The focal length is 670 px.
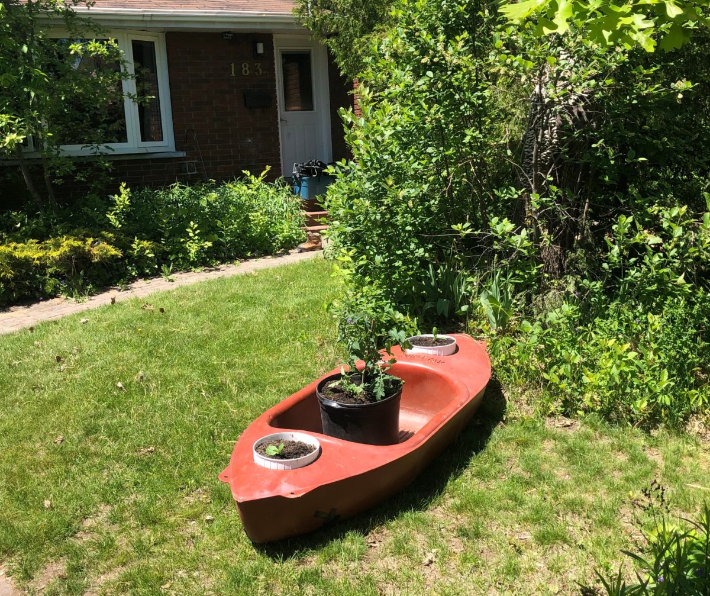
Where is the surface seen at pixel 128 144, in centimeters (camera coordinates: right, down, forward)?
(-368, -250, 1091)

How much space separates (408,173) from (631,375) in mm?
2097

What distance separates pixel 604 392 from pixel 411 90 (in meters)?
2.48

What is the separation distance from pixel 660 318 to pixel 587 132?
4.77ft

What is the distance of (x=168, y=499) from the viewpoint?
11.3 ft

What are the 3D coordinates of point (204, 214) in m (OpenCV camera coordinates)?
(-1.96, -1.09, 8.76)

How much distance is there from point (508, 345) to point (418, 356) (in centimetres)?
72

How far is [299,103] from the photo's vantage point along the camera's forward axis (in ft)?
42.5

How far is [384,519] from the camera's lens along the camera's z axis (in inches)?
127

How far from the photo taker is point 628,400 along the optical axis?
391 cm

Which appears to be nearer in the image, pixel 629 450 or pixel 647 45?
pixel 647 45

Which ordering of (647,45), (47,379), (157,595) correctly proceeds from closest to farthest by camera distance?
(647,45) → (157,595) → (47,379)

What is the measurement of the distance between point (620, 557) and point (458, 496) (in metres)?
0.82

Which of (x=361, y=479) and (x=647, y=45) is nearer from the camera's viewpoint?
(x=647, y=45)

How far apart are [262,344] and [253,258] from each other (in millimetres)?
3628

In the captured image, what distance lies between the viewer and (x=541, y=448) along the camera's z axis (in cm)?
382

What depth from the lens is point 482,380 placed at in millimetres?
3928

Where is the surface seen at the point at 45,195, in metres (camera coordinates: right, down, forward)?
(-4.61, -1.52, 10.00)

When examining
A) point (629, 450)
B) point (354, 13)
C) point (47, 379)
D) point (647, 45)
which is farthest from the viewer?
point (354, 13)

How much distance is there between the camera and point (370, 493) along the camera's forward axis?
10.2ft

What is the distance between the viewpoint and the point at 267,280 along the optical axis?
23.9ft

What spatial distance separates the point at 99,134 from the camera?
341 inches

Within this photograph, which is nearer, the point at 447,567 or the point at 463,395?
the point at 447,567
